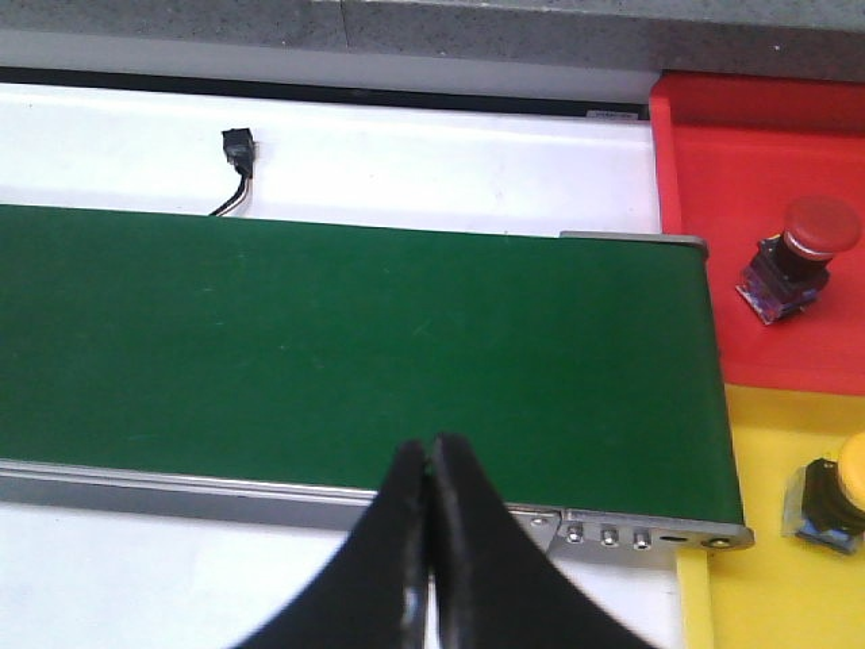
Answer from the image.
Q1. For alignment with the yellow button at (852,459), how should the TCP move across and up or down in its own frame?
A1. right 17.8 centimeters, down 9.1 centimeters

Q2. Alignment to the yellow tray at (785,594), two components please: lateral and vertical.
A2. right 16.9 centimeters, down 17.3 centimeters

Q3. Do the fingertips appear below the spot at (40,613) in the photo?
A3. no

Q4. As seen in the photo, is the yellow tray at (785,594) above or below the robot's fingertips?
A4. below

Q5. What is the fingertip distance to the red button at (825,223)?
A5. around 32.1 centimeters

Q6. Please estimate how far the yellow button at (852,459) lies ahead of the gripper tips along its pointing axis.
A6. around 15.1 centimeters

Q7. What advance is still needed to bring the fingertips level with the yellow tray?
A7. around 16.0 centimeters

